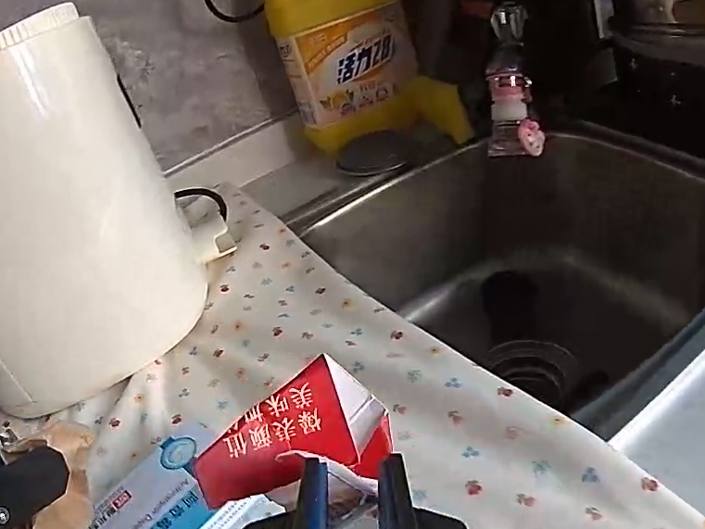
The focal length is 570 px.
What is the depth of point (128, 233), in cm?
35.1
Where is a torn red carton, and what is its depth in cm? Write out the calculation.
Pixel: (323, 415)
Endpoints: (240, 499), (375, 397)
Apparent span = sqrt((375 - 240)**2 + (499 - 397)**2) = 169 px
Real span ~ 4.9 cm
Depth = focal length * real span / apparent span = 570 * 4.9 / 169 = 16.5 cm
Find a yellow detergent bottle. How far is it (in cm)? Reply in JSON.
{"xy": [338, 26], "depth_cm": 51.4}
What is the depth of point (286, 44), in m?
0.518
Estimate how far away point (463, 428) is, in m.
0.275
